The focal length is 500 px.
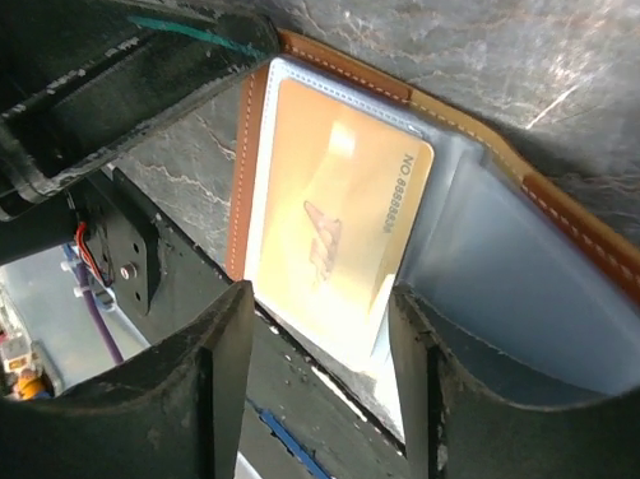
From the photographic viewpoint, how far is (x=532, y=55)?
0.108 metres

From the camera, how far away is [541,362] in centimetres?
11.7

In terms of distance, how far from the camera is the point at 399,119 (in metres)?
0.128

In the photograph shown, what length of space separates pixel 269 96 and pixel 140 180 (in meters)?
0.142

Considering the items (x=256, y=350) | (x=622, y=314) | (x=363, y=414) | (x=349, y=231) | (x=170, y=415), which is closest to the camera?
(x=170, y=415)

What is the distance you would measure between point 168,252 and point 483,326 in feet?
0.638

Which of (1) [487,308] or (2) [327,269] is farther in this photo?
(2) [327,269]

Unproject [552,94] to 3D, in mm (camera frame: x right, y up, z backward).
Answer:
(51, 32, -109)

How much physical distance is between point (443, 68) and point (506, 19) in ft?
0.063

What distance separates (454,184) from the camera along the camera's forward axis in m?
0.123

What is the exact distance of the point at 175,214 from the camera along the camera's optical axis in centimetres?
25.8

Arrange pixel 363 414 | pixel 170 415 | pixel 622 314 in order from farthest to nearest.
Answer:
pixel 363 414, pixel 622 314, pixel 170 415

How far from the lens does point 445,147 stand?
12.2 cm

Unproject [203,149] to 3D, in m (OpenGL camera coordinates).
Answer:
(-0.051, 0.039, -0.217)

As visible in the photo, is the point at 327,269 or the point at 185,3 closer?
the point at 185,3

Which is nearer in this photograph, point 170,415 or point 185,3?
point 170,415

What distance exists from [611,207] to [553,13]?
0.043 meters

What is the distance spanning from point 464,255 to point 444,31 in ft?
0.183

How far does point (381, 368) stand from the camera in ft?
0.572

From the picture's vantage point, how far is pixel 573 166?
0.111 m

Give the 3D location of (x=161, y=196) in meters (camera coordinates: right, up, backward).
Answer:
(-0.083, 0.022, -0.262)

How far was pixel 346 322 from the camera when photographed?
0.170 m
